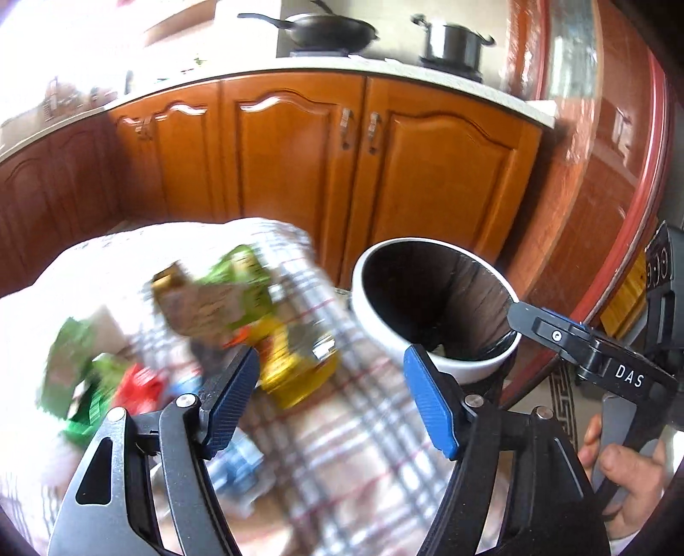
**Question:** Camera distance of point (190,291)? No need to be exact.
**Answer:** 0.16m.

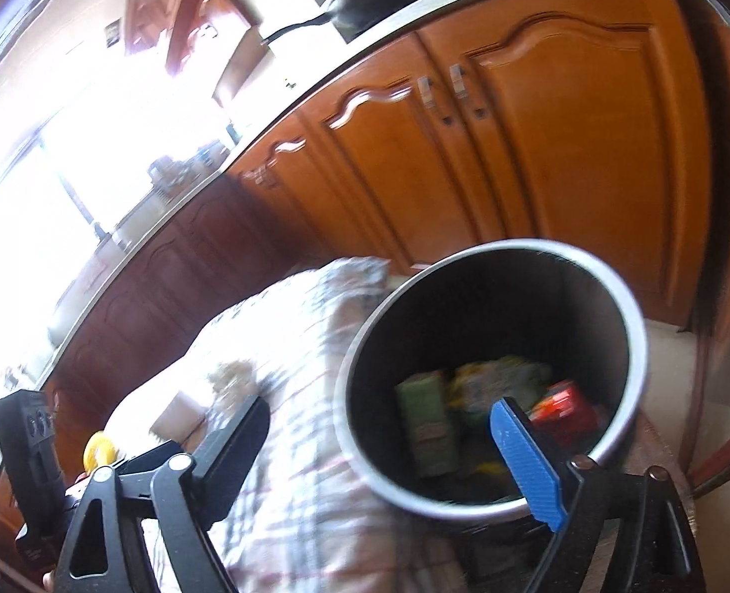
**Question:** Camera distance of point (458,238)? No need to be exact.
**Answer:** 0.77m.

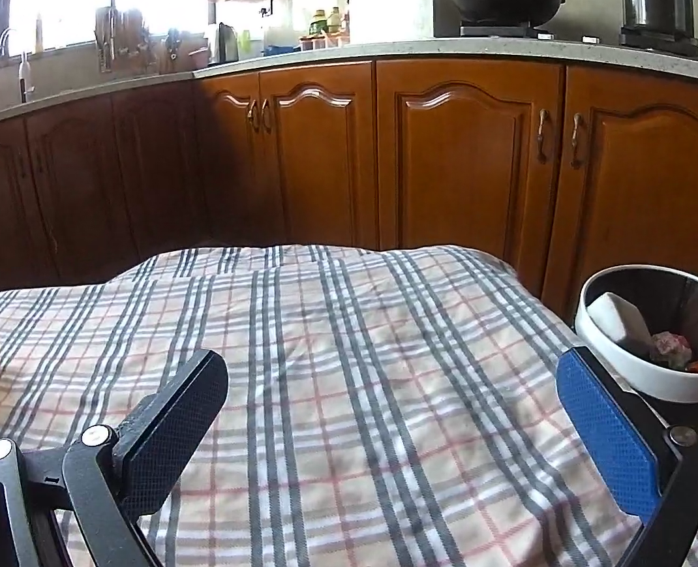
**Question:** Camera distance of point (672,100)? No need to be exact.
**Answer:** 0.49m.

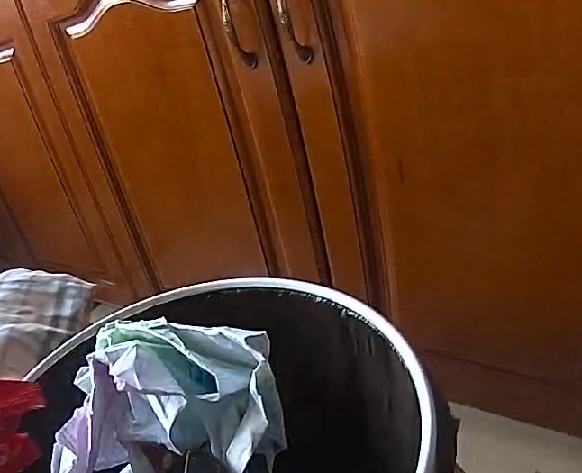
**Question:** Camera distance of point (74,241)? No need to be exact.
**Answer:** 1.09m.

